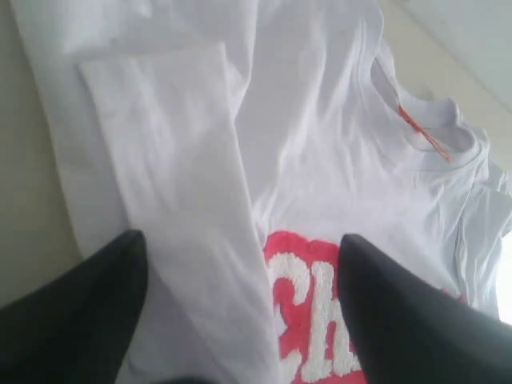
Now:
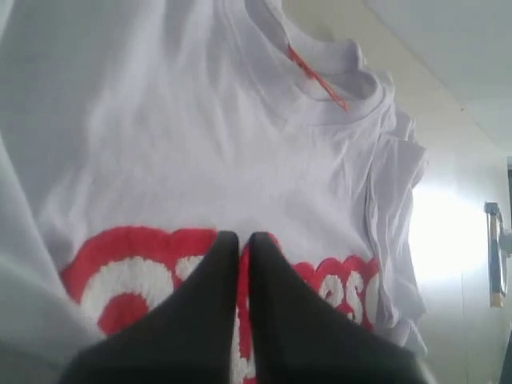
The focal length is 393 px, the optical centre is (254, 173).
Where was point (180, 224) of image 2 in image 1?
[317, 236]
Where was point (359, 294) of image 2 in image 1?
hidden
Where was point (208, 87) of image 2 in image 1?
[342, 138]
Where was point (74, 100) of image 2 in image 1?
[271, 145]
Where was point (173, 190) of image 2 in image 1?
[315, 210]
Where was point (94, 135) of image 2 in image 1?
[279, 168]
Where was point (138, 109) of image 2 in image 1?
[302, 152]
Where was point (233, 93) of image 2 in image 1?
[358, 142]
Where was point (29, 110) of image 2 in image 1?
[250, 150]
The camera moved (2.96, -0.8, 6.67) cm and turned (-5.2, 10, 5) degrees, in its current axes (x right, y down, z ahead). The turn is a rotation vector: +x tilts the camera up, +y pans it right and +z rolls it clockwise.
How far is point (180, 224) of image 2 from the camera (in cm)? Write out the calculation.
In image 1: (317, 236)
Lens distortion: small
Without the rotation = (317, 236) rotated by (5.2, -10, -5) degrees = (251, 197)
Disparity in x = 251 - 180 = 71 px
Pixels from centre = 251 - 254 = -3 px
Depth = (focal length * move right - pixels from centre * move ahead) / disparity = (393 * 2.96 - (-3) * 6.67) / 71 = (1163.28 - (-20.01)) / 71 = 1183.29 / 71 = 16.7 cm
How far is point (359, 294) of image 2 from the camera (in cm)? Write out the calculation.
In image 1: hidden, so can't triangulate
Depth ≈ 30.6 cm
